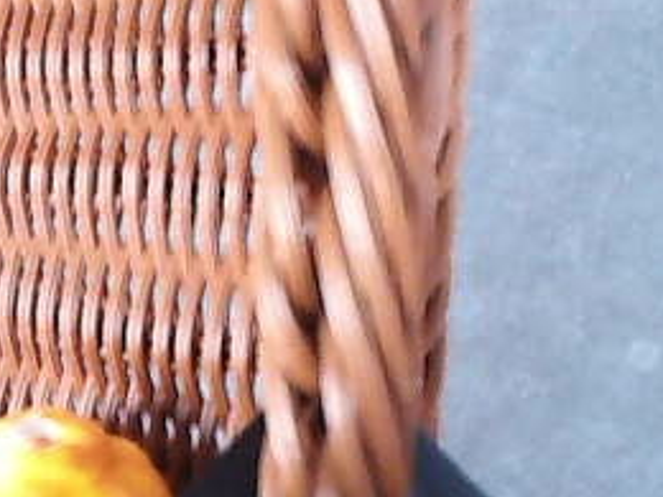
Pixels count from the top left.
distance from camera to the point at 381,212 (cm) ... 9.9
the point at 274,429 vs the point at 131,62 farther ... point at 131,62
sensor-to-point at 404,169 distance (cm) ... 10.0
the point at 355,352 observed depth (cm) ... 9.9
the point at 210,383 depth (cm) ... 17.4
